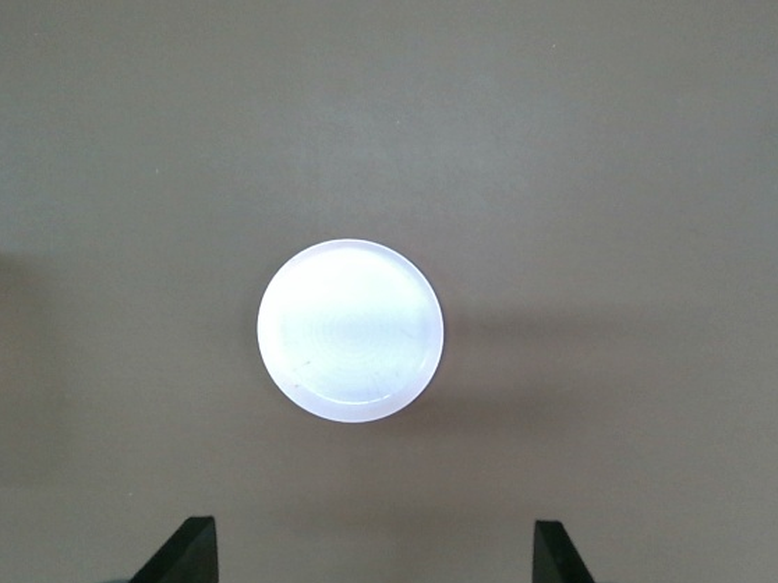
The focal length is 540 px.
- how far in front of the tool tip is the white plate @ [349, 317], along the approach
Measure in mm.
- 392 mm.
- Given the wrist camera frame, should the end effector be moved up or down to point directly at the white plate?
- Up.
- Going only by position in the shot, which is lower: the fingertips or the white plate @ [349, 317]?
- The fingertips.
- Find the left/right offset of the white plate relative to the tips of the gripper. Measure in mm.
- 53 mm to the left.
